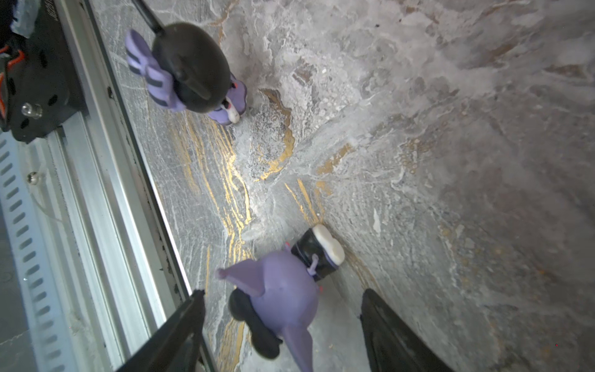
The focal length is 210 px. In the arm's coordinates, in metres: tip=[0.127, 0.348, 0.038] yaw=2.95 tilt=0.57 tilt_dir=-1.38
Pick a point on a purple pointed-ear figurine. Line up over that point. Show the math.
Purple pointed-ear figurine: at (273, 300)
Spot straight below the gripper: (286, 302)
Gap right in the picture ≈ -0.003 m
Gap up in the picture ≈ 0.005 m
Picture right, in the arm's axes = (cos(yaw), sin(yaw)) = (cos(2.95), sin(2.95)) = (-0.982, 0.190)
Picture up, in the arm's axes = (-sin(yaw), cos(yaw)) = (-0.190, -0.982)
Move = gap right · picture right + gap up · picture up = -0.003 · (-0.982, 0.190) + 0.005 · (-0.190, -0.982) = (0.002, -0.005) m
Target = tip + move = (0.127, 0.348) + (0.002, -0.005) = (0.129, 0.343) m
Length of the move = √(0.002² + (-0.005)²) = 0.005 m
Lined up before moving (within 0.02 m)? 0.005 < 0.02, so yes
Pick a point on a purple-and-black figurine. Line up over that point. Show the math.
Purple-and-black figurine: at (184, 67)
Spot straight below the gripper: (286, 302)
Gap right in the picture ≈ -0.035 m
Gap up in the picture ≈ 0.092 m
Picture right, in the arm's axes = (cos(yaw), sin(yaw)) = (cos(2.95), sin(2.95)) = (-0.982, 0.190)
Picture up, in the arm's axes = (-sin(yaw), cos(yaw)) = (-0.190, -0.982)
Move = gap right · picture right + gap up · picture up = -0.035 · (-0.982, 0.190) + 0.092 · (-0.190, -0.982) = (0.017, -0.097) m
Target = tip + move = (0.127, 0.348) + (0.017, -0.097) = (0.144, 0.251) m
Length of the move = √(0.017² + (-0.097)²) = 0.098 m
Lined up before moving (within 0.02 m)? 0.098 ≥ 0.02, so no
